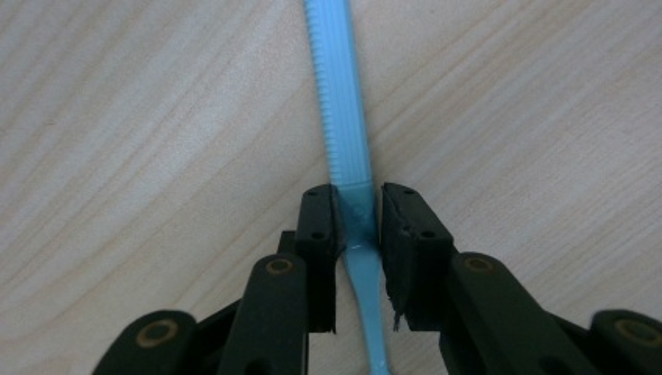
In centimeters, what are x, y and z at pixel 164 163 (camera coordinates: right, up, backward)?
(-5.3, 0.8, -10.8)

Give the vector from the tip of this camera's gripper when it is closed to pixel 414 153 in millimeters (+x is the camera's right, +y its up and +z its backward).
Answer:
(17, 18, 6)

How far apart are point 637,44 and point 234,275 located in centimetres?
14.5

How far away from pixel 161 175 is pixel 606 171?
0.144m

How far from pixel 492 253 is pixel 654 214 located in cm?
5.4

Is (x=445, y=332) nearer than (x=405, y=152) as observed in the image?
Yes

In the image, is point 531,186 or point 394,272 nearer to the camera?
point 394,272

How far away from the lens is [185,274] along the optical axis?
117mm

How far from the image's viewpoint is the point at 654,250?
0.377ft

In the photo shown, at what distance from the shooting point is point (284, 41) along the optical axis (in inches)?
3.93

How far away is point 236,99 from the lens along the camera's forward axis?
0.340 feet

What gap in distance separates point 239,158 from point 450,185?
0.224 feet

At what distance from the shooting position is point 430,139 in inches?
4.19

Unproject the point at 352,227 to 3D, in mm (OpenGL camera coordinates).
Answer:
(6, -11, -94)

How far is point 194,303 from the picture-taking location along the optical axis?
12.0 centimetres

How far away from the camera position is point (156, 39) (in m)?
0.100

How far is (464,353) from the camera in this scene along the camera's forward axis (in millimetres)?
62

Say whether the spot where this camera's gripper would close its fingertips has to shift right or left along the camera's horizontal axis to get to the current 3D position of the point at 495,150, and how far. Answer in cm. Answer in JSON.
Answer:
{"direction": "right", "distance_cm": 4.3}

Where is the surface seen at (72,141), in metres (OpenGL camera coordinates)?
(-0.082, 0.015, -0.107)

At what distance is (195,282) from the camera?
11.8cm

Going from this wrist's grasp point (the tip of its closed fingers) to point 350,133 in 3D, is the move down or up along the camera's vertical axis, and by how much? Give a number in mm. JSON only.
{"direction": "up", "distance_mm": 24}

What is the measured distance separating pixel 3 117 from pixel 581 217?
0.618ft

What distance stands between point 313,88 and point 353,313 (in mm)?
78

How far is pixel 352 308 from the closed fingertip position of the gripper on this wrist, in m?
0.036
